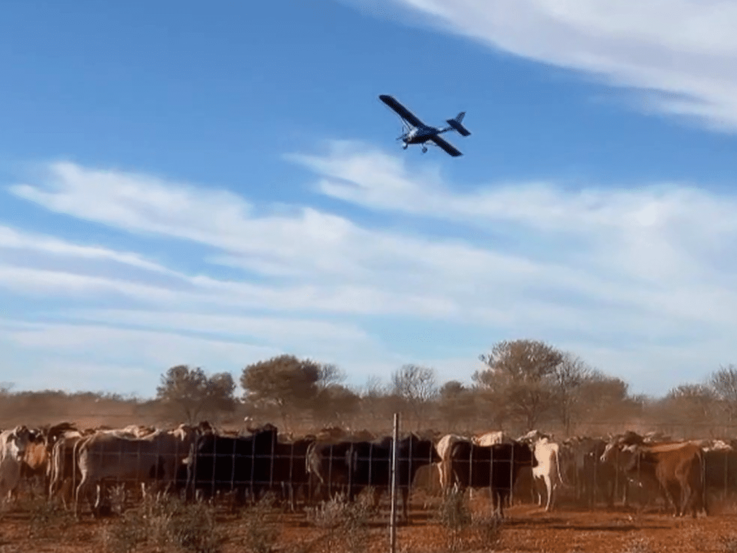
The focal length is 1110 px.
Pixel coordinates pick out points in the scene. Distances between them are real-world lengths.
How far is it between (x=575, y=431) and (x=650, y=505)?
30.6 m

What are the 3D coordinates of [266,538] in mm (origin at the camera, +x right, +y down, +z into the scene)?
(-1448, 3725, 15786)

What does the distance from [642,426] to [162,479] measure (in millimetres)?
45698

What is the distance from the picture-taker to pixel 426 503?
26178 millimetres

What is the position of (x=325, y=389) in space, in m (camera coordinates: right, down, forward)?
(-2.55, 6.70, 66.03)

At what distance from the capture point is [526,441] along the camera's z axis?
2966cm

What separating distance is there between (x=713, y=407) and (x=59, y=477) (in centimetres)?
5122

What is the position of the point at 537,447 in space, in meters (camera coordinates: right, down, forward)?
(4.06, 4.10, 26.75)

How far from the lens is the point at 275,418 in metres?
65.7

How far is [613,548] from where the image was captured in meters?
18.3

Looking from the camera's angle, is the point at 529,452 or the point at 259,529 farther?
the point at 529,452

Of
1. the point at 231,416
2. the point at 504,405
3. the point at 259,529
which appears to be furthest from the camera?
the point at 231,416

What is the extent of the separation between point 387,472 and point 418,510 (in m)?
1.71

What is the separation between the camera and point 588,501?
1073 inches

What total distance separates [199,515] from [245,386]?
49.3 metres

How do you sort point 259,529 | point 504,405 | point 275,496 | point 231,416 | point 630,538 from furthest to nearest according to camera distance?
point 231,416 > point 504,405 > point 275,496 > point 630,538 > point 259,529

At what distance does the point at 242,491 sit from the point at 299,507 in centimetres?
124

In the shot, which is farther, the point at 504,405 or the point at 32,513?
the point at 504,405

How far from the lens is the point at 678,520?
76.8 ft

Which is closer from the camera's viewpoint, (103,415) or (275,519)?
(275,519)

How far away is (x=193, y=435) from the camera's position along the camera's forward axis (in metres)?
23.9

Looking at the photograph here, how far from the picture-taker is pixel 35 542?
684 inches

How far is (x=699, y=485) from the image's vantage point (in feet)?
81.4
